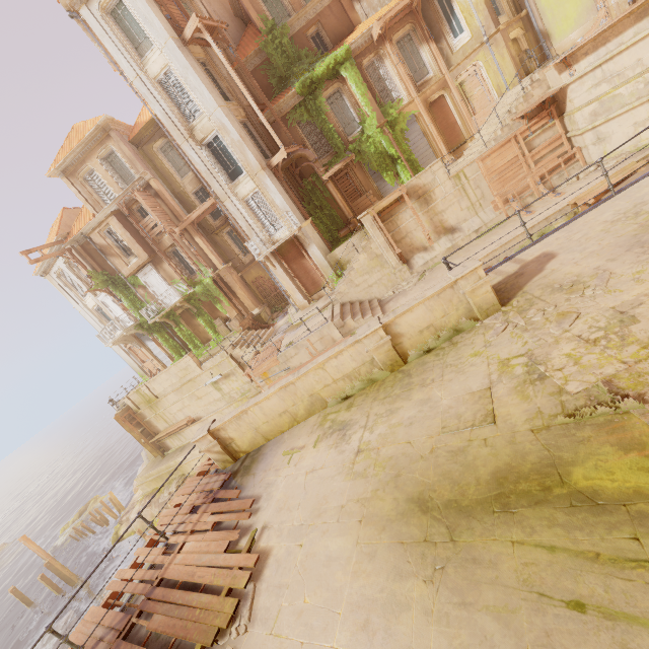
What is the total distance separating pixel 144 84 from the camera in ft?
59.4

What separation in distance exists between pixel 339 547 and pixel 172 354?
26815mm

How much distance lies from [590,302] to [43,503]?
288 ft

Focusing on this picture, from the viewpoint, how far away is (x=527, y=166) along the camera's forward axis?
16344 mm

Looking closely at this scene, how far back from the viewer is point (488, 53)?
18.4m

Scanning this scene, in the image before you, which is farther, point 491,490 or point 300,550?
point 300,550

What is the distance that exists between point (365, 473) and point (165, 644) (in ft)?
13.3

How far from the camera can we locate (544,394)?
4570mm

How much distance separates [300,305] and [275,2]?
19505 mm

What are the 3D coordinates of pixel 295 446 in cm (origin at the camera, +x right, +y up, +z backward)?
(-67, -282, -748)

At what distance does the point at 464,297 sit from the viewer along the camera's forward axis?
6941 mm

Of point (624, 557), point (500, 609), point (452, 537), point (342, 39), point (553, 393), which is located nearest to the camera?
point (624, 557)

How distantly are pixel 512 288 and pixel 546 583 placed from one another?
231 inches

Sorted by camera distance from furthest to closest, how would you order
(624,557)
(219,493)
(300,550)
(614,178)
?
1. (614,178)
2. (219,493)
3. (300,550)
4. (624,557)

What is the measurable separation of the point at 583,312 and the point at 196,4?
27.5 metres

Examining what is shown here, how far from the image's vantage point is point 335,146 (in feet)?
68.5

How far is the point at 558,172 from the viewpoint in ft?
53.2

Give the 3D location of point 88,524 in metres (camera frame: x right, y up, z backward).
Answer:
(-24.59, -20.89, -33.84)

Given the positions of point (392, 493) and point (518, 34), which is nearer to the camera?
point (392, 493)

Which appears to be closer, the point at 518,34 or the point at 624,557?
the point at 624,557

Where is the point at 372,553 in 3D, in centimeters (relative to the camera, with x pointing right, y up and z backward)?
(62, -296, -420)

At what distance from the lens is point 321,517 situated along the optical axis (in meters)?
5.22

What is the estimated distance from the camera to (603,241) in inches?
263
